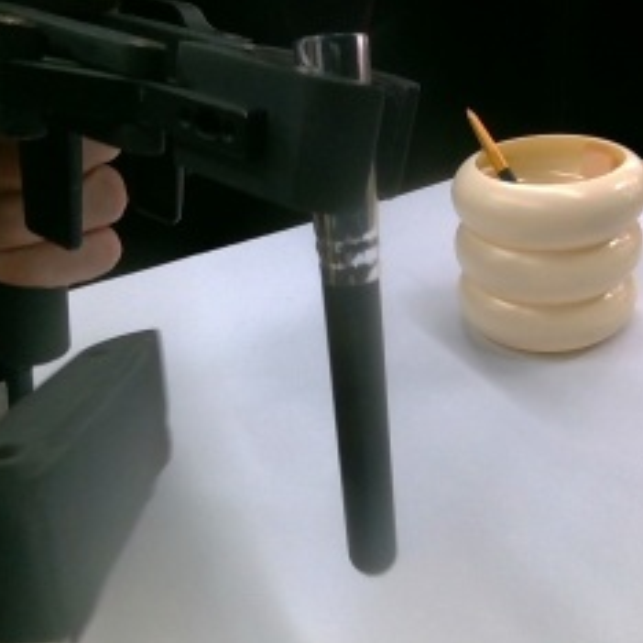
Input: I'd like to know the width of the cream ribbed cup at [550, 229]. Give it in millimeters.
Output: 95 mm
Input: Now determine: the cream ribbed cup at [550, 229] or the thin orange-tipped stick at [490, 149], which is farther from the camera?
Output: the thin orange-tipped stick
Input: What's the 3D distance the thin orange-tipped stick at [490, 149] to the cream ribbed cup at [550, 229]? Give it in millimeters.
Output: 74 mm
